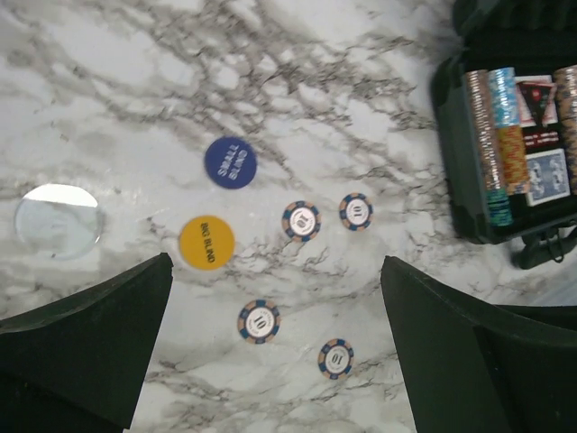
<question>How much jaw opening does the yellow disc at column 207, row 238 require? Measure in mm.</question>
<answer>46 mm</answer>
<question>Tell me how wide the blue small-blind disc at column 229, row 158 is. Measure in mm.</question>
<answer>47 mm</answer>
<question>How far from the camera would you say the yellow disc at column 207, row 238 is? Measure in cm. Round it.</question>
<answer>31 cm</answer>
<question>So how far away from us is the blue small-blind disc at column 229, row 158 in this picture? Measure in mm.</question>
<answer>318 mm</answer>
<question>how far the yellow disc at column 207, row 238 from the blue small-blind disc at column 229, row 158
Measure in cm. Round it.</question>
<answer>7 cm</answer>
